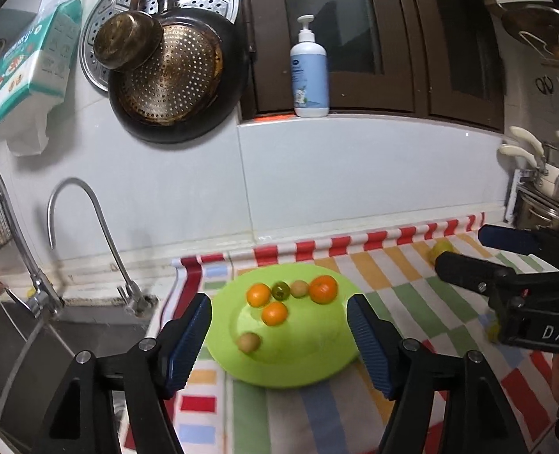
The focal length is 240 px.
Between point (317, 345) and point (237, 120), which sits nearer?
point (317, 345)

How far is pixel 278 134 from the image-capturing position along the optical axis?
36.0cm

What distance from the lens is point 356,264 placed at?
1.348ft

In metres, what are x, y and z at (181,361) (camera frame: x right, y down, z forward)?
(-0.036, 0.048, 0.072)

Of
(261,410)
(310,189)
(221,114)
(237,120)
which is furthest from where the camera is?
(310,189)

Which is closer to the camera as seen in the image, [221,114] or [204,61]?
[204,61]

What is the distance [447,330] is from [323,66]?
1.445 ft

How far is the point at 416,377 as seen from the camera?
5.4 cm

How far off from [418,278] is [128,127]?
0.535m

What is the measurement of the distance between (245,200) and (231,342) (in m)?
0.231

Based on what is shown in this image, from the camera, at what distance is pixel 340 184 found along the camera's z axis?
1.343 ft

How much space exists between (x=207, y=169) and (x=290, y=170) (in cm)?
13.7

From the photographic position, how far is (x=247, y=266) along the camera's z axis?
43.2 cm

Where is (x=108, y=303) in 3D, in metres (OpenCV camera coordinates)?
(-0.342, 0.150, 0.373)

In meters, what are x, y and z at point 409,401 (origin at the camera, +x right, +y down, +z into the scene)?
(0.036, 0.048, 0.046)

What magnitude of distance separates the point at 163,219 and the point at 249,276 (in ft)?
0.619

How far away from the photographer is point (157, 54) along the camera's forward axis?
0.237 meters

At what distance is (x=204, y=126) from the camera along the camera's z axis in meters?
0.323

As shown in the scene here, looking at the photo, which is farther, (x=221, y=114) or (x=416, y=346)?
(x=221, y=114)

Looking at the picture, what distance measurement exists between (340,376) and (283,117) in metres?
0.388

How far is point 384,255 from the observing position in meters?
0.423

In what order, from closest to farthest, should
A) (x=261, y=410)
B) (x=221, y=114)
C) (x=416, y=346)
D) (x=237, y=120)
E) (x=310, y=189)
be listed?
(x=416, y=346), (x=261, y=410), (x=221, y=114), (x=237, y=120), (x=310, y=189)

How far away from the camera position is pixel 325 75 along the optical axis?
335mm
